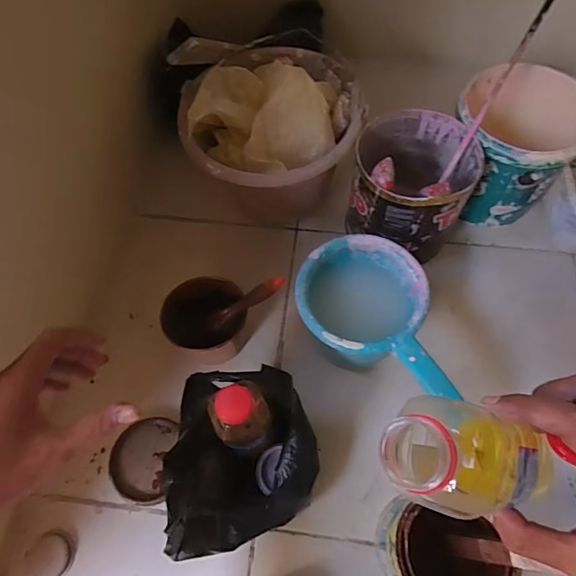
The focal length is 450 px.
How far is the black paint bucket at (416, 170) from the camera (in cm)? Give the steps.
Edge pixels: (438, 111), (386, 238)
True size ≈ 18.3 cm
Apparent size = √((438 − 386)² + (238 − 111)²) = 137 px
Depth = focal length × true size / apparent size = 450 × 18.3 / 137 = 60.1 cm
